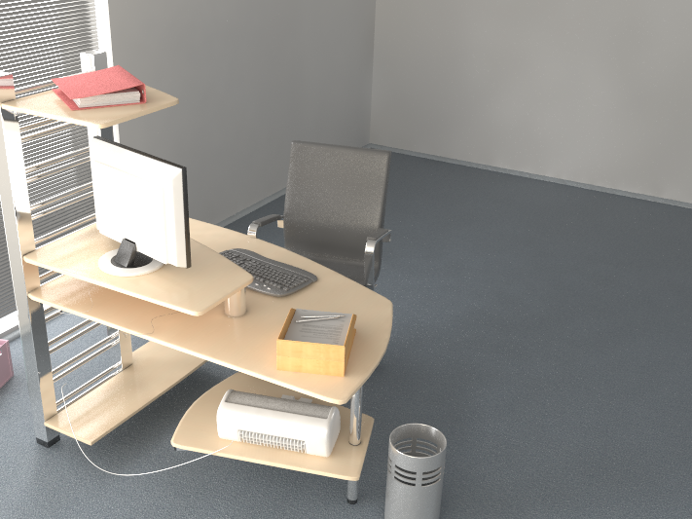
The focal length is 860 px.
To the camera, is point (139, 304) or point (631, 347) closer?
point (139, 304)

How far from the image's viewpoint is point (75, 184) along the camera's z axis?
15.3ft

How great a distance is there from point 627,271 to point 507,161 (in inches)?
75.5

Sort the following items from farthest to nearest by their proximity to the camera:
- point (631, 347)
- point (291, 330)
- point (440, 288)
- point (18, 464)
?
point (440, 288) > point (631, 347) > point (18, 464) > point (291, 330)

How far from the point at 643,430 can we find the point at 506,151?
11.7 feet

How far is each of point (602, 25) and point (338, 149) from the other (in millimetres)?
3178

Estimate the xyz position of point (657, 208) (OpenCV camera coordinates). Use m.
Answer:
(2.30, -0.37, 6.43)

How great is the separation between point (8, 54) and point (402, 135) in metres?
3.95

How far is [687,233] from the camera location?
6.01 metres

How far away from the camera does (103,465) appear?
351 centimetres

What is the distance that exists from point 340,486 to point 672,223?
148 inches

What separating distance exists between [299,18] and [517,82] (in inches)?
71.5

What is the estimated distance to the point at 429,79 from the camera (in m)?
7.14

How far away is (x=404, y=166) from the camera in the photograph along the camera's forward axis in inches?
282

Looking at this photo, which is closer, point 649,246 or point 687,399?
point 687,399

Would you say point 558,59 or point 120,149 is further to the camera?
point 558,59

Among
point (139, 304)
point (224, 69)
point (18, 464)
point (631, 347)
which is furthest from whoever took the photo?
point (224, 69)

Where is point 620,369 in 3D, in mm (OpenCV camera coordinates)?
(1371, 550, 4337)

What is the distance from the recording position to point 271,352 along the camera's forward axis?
296 centimetres

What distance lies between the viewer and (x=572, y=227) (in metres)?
6.04

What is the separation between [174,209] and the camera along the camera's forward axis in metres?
2.97

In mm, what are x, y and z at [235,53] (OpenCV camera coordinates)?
(-717, -1332, 5575)

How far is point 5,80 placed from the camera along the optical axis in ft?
9.80
